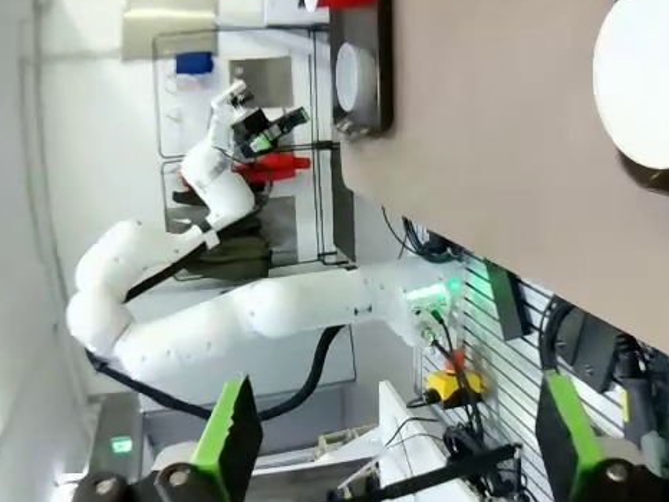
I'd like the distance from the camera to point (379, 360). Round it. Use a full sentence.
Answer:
Looking through the camera, point (379, 360) is about 3.8 m away.
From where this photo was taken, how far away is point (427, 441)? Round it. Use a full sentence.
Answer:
Point (427, 441) lies at roughly 1.0 m from the camera.
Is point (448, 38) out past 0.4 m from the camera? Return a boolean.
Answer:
true
